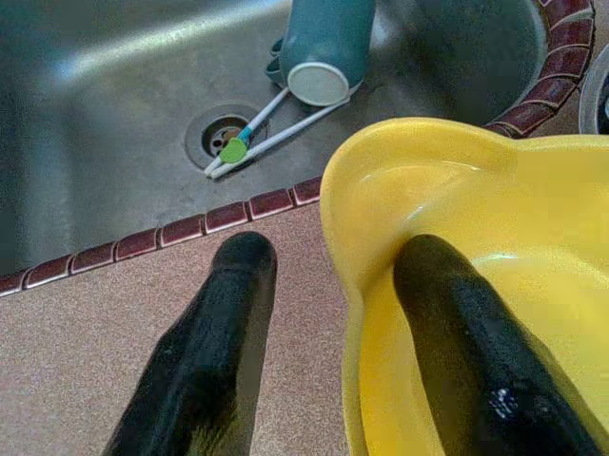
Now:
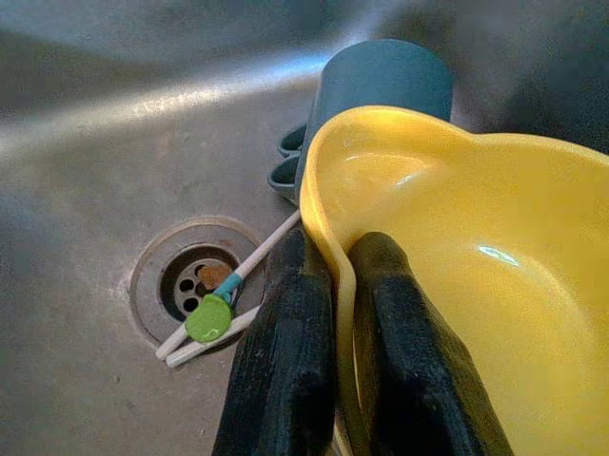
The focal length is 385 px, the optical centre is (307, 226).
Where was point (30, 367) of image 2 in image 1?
[131, 187]
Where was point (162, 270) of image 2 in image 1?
[202, 132]
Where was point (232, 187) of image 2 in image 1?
[241, 80]
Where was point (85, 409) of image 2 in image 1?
[166, 203]
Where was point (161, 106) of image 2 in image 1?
[191, 32]
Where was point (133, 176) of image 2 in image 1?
[177, 78]
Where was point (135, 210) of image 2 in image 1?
[181, 99]
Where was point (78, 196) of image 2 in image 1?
[143, 93]
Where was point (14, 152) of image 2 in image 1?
[102, 66]
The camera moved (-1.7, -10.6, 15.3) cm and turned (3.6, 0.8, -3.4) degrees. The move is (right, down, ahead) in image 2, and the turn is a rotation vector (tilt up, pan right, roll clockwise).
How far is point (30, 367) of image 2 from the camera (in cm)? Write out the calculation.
In image 1: (131, 187)
Lens distortion: small
With the camera's turn undone = (131, 187) rotated by (-3.6, -0.8, 3.4) degrees = (127, 201)
Disparity in y = 201 - 367 = -166 px
Pixels from centre = 201 - 226 = -25 px
Depth = (focal length * move down - pixels from centre * move ahead) / disparity = (385 * (-10.6) - (-25) * 15.3) / (-166) = (-4081 - (-382.5)) / (-166) = -3698.5 / (-166) = 22.3 cm
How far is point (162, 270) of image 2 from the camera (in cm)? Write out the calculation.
In image 1: (202, 132)
Lens distortion: small
With the camera's turn undone = (202, 132) rotated by (-3.6, -0.8, 3.4) degrees = (203, 151)
Disparity in y = 151 - 270 = -119 px
Pixels from centre = 151 - 226 = -75 px
Depth = (focal length * move down - pixels from centre * move ahead) / disparity = (385 * (-10.6) - (-75) * 15.3) / (-119) = (-4081 - (-1147.5)) / (-119) = -2933.5 / (-119) = 24.7 cm
